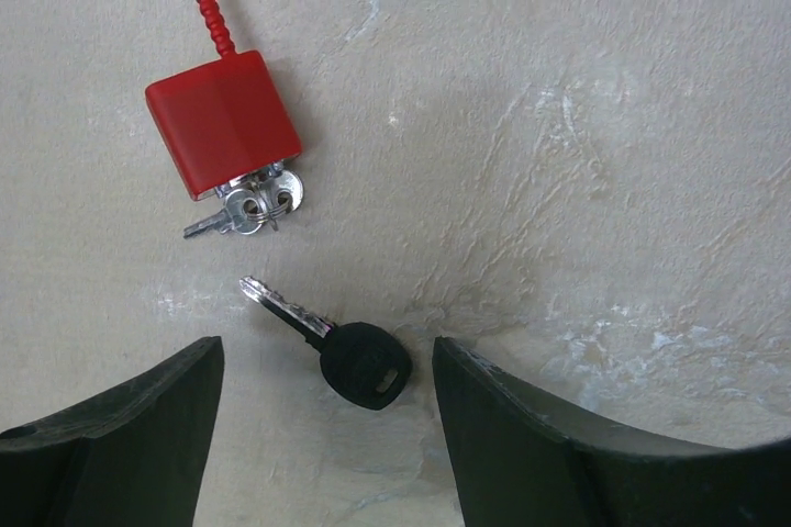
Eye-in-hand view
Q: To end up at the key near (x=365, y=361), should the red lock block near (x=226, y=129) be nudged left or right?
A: right
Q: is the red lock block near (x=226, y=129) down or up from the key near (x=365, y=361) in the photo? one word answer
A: up
